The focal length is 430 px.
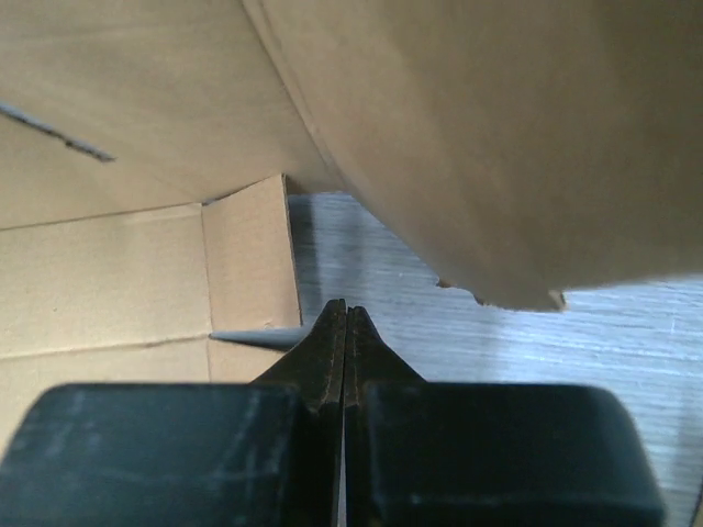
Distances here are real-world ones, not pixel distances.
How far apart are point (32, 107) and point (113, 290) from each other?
108 mm

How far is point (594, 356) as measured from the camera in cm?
17.5

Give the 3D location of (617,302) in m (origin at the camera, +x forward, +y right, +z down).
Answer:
(0.176, 0.109, 0.016)

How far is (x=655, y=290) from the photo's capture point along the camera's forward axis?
0.575ft

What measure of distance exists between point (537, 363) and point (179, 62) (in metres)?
0.165

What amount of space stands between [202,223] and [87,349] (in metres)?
0.077

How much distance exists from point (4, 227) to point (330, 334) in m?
0.180

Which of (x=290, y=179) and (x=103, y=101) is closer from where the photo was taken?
(x=103, y=101)

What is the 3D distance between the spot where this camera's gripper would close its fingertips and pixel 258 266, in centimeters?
4.0

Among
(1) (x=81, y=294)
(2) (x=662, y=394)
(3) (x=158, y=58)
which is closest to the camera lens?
(3) (x=158, y=58)

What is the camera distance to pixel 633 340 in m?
0.175

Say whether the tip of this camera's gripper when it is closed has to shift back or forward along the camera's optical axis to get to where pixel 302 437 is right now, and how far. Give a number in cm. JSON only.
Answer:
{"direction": "back", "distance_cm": 10.8}

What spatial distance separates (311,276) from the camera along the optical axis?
18.6 centimetres

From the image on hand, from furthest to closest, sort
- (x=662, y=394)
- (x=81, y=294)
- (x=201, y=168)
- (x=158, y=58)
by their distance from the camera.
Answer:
(x=81, y=294) > (x=662, y=394) > (x=201, y=168) > (x=158, y=58)

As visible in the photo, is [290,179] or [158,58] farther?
[290,179]

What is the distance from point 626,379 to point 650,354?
1.4 cm

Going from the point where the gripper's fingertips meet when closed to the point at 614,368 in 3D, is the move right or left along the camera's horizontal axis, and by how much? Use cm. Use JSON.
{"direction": "right", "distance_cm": 11.0}

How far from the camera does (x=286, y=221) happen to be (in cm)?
15.4

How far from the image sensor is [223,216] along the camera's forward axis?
180mm

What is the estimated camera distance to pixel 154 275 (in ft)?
0.623

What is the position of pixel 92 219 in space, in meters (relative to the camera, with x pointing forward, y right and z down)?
(0.194, -0.119, -0.020)

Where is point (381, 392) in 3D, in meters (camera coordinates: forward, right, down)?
(0.035, 0.002, 0.011)

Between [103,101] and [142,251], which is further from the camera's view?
[142,251]

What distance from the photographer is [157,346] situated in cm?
18.8

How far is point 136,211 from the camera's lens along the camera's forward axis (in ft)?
0.630

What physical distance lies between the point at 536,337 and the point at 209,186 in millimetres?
146

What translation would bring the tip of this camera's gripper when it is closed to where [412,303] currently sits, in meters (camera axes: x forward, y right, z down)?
(0.033, 0.028, -0.001)
